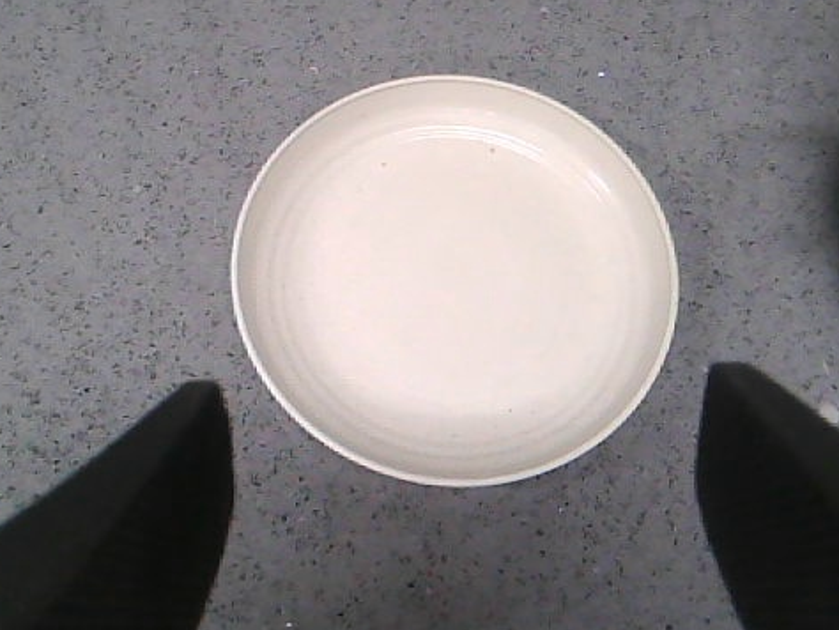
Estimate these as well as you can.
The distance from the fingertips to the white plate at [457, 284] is 27.8 centimeters.
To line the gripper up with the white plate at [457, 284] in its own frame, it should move 0.2 centimeters to the right and 10.6 centimeters down.
